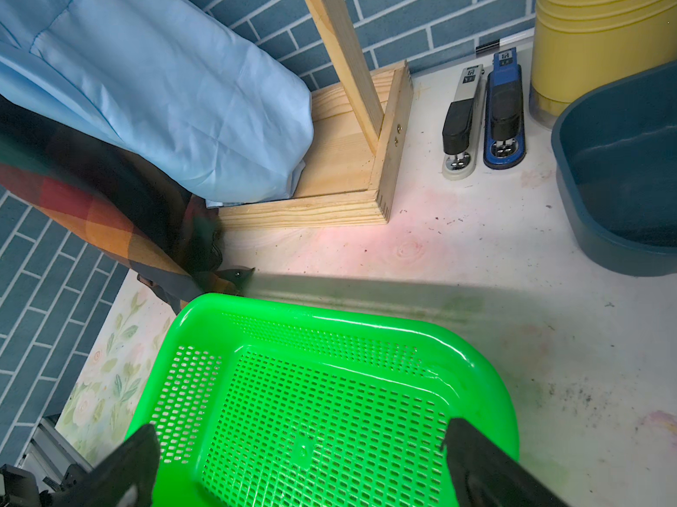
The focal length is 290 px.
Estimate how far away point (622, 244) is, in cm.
21.5
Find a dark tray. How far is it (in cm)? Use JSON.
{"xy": [630, 133], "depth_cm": 28.7}
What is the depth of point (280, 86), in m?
0.44
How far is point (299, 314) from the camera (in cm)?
29.6
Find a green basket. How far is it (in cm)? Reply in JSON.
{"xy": [298, 405], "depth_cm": 35.4}
